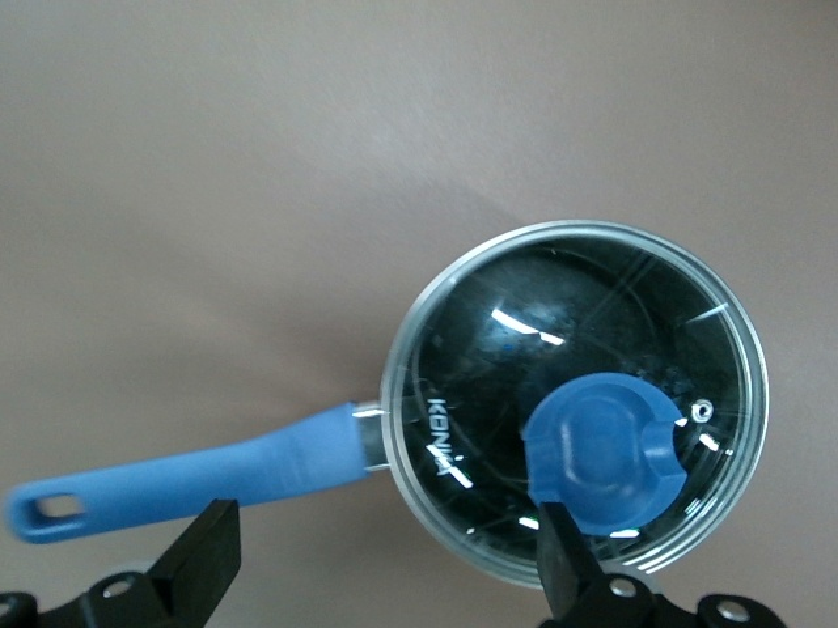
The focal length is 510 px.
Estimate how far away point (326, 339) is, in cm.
31.8
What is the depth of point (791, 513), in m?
0.32
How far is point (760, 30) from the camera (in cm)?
28.1
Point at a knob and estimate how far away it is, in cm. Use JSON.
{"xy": [604, 450], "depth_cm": 19.0}
